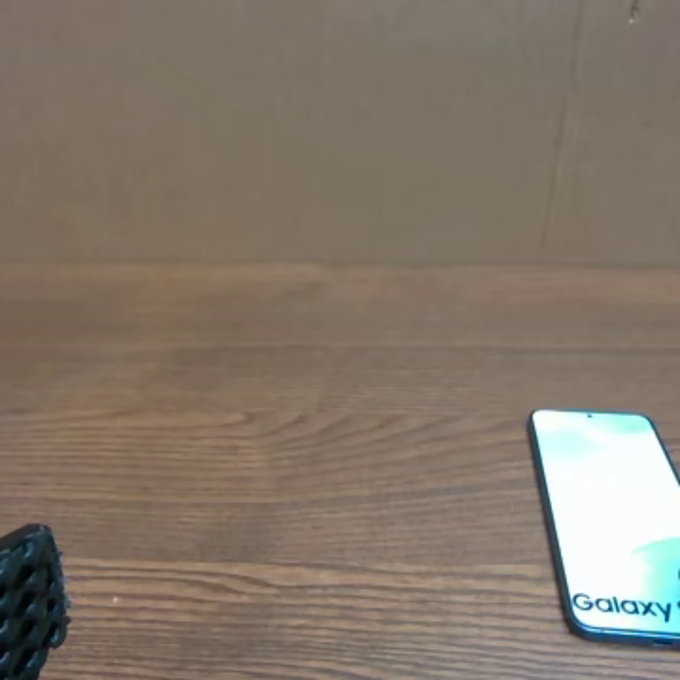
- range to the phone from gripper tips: 25.6 cm
